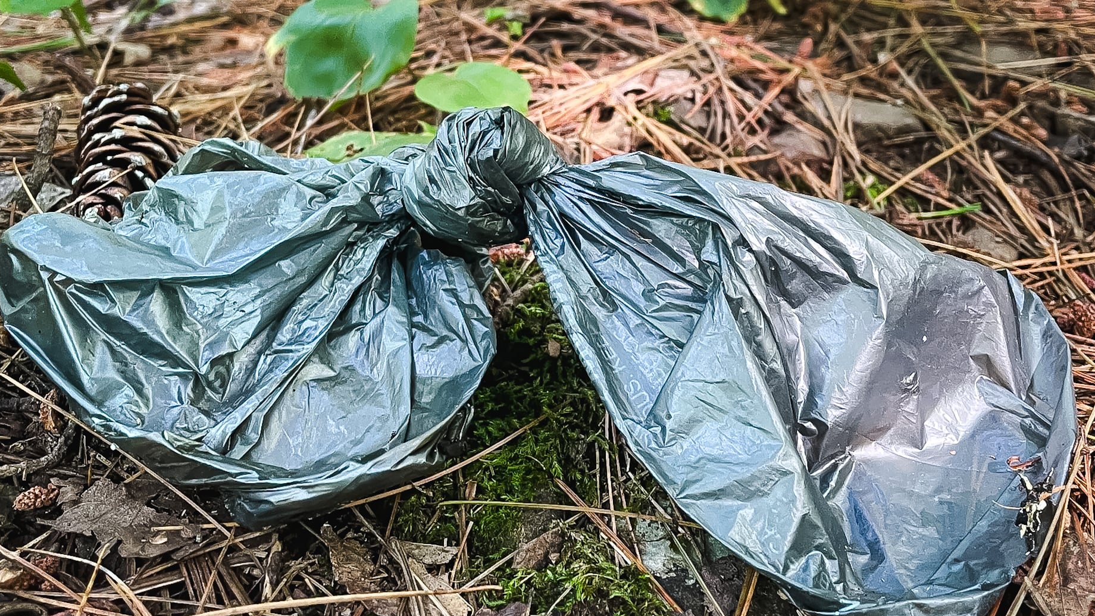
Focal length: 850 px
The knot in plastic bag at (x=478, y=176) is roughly 3.9 cm across.
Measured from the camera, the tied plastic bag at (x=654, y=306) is 22.0 cm away.
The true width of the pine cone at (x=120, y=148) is 3.3 cm.
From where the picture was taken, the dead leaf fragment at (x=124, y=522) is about 22.0 cm away.
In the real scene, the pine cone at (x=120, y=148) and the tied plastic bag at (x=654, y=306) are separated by 18.2 cm, point to point.
